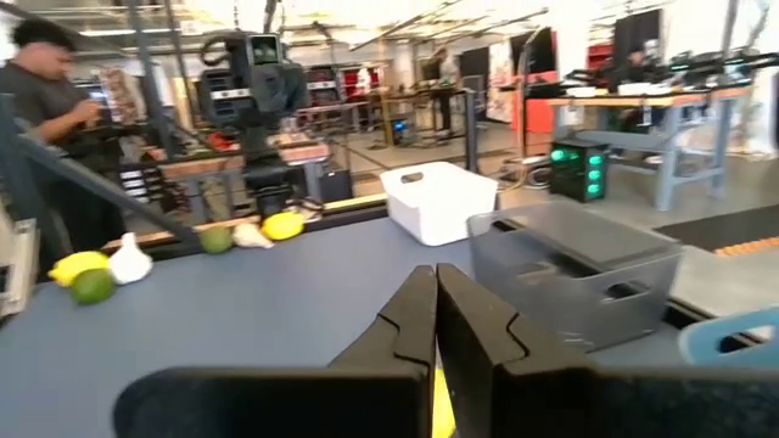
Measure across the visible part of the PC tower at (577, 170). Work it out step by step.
True size ≈ 47.5 cm
Opposite edges: (552, 169), (607, 172)
Size in pixels = √((607 - 552)² + (172 - 169)²) = 55 px
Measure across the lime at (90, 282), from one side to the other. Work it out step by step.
True size ≈ 5.0 cm
Opposite edges: (86, 270), (97, 301)
Size in pixels = √((97 - 86)² + (301 - 270)²) = 33 px
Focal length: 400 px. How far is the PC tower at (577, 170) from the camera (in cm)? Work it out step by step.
Distance = focal length × true size / size in pixels = 400 × 47.5 / 55 = 345.5 cm
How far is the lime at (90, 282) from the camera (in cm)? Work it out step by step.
Distance = focal length × true size / size in pixels = 400 × 5.0 / 33 = 60.6 cm
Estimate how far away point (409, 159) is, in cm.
434.8
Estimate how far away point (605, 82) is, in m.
3.40
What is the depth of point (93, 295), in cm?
57.9
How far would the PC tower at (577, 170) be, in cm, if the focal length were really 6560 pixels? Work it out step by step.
Distance = focal length × true size / size in pixels = 6560 × 47.5 / 55 = 5665.5 cm
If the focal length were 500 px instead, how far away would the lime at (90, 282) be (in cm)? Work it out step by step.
Distance = focal length × true size / size in pixels = 500 × 5.0 / 33 = 75.8 cm
